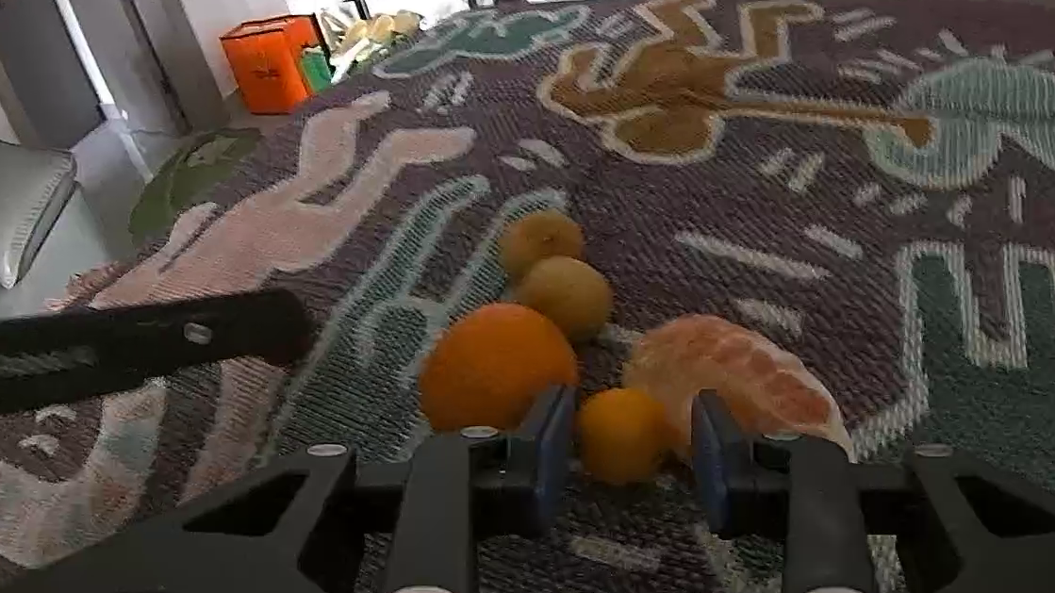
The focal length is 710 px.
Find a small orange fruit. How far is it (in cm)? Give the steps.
Pixel: (621, 431)
Edge pixels: (619, 387), (629, 485)
Apparent span = sqrt((629 - 619)^2 + (485 - 387)^2) = 99 px
Real span: about 2.5 cm
Depth = focal length * real span / apparent span = 710 * 2.5 / 99 = 17.9 cm
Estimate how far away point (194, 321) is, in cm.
14.3
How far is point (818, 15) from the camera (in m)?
0.38
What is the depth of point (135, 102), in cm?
254.7
